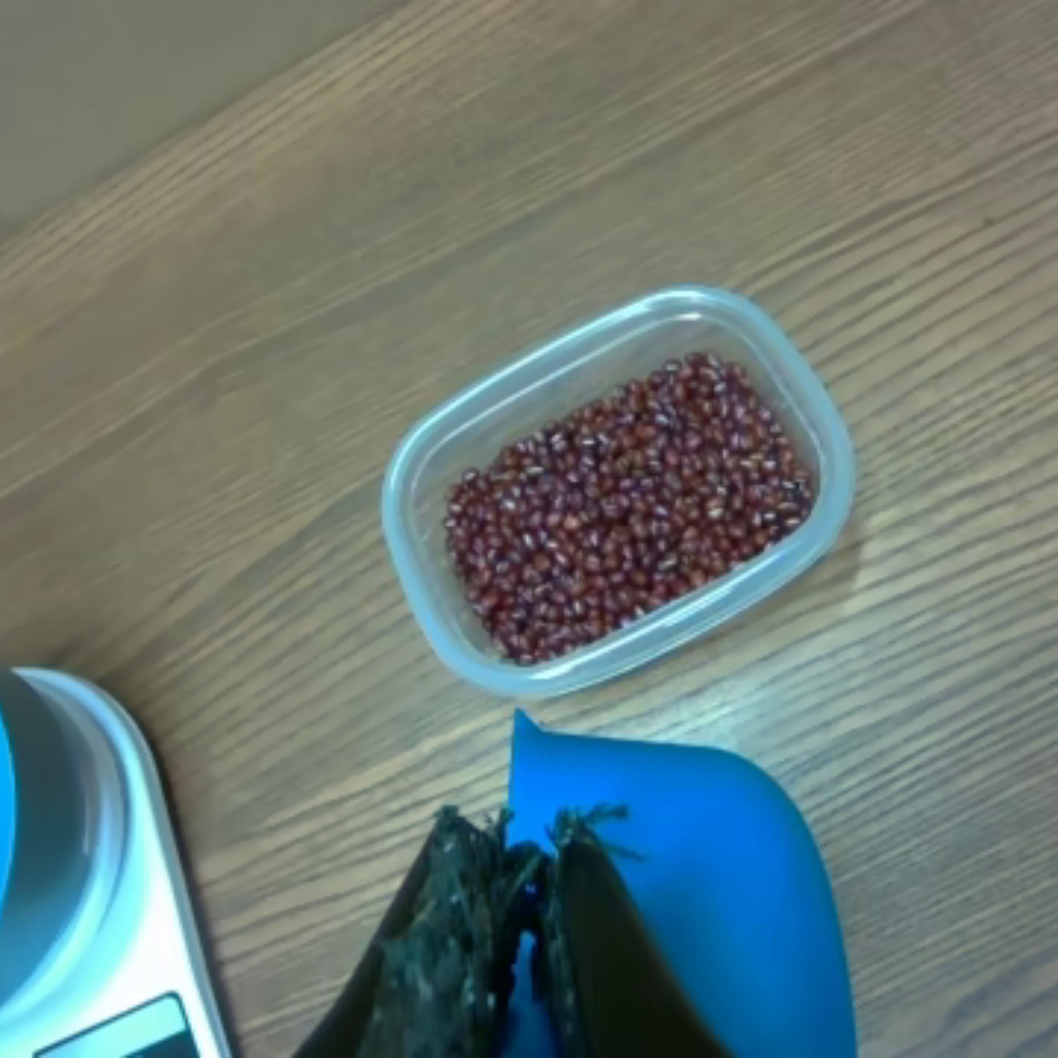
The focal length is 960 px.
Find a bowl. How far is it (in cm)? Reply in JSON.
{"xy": [683, 321], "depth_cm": 35.3}
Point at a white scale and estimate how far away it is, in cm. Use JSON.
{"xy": [116, 1000], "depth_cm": 37.4}
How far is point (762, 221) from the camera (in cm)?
43.0
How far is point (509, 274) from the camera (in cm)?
45.5
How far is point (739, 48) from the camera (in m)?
0.46
